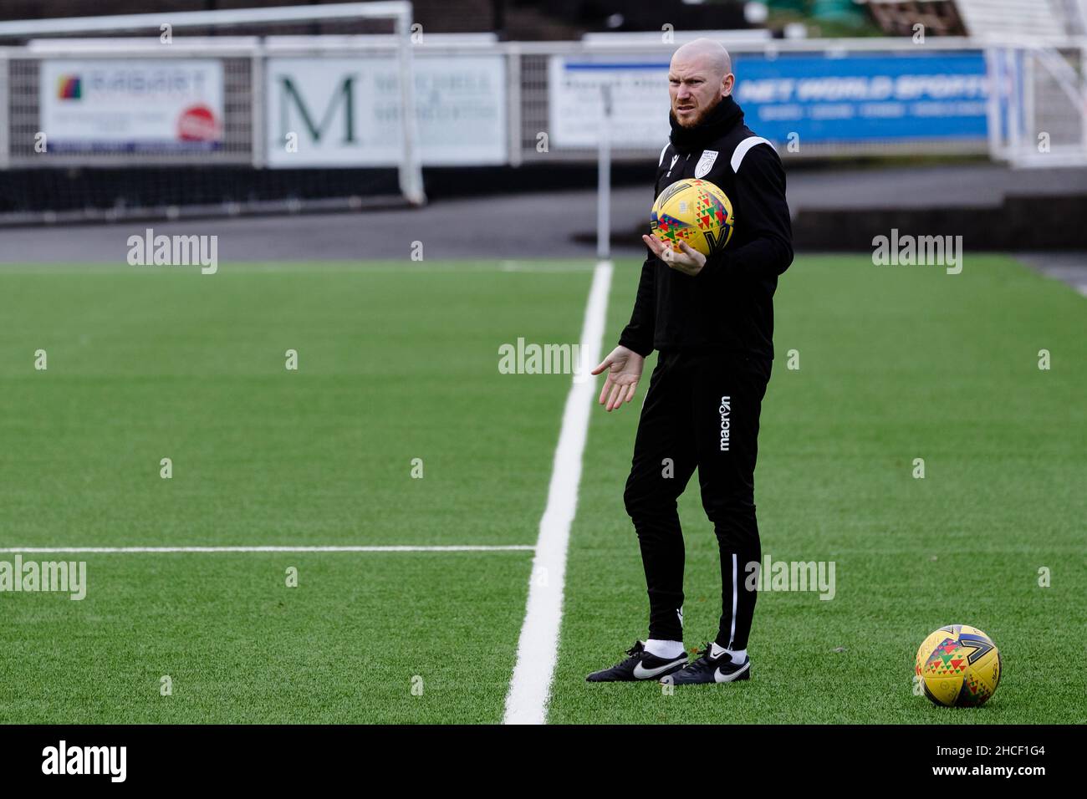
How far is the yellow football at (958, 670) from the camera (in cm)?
587.9
